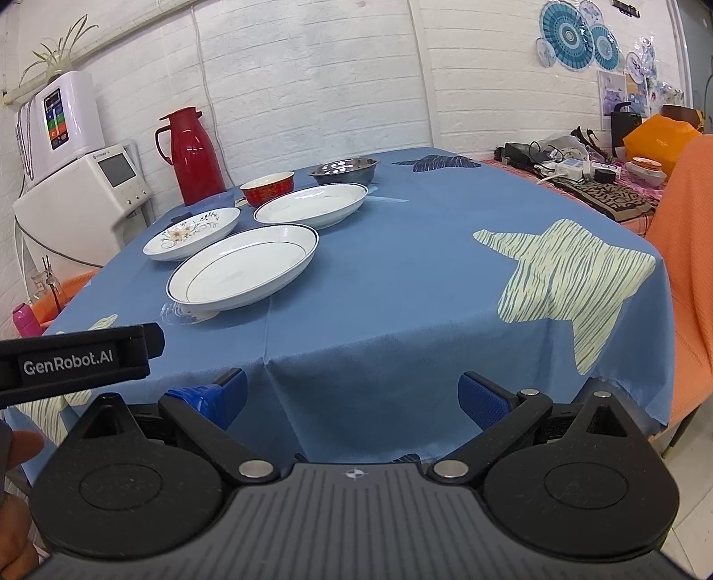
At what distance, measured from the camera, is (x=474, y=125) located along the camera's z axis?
1.002 m

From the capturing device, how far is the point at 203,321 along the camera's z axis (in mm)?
305

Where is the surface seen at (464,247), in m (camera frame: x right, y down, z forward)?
(0.116, -0.046, 0.343)

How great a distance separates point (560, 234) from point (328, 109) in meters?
0.835

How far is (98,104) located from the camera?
29.05 inches

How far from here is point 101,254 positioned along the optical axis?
776mm

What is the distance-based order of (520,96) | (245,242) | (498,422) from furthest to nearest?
1. (520,96)
2. (245,242)
3. (498,422)

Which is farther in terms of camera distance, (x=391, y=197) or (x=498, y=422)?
(x=391, y=197)

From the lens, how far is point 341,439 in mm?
272

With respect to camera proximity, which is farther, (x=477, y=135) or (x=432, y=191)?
(x=477, y=135)

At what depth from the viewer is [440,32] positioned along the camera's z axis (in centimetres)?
82.4

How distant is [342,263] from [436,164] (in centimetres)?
49.9

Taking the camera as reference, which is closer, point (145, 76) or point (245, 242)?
point (245, 242)

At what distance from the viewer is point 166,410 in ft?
0.241

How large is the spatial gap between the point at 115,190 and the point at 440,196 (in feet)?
2.805

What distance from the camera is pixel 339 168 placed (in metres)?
0.670

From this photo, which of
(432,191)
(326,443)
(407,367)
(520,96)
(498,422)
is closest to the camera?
(498,422)

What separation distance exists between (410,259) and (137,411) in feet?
0.972

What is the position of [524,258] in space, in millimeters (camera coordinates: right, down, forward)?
(168, -32, 302)

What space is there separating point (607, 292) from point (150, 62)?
1.257 m

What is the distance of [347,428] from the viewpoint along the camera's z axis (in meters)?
0.266

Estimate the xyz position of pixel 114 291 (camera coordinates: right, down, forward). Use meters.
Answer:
(-0.385, 0.002, 0.429)

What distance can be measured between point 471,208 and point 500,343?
0.249m
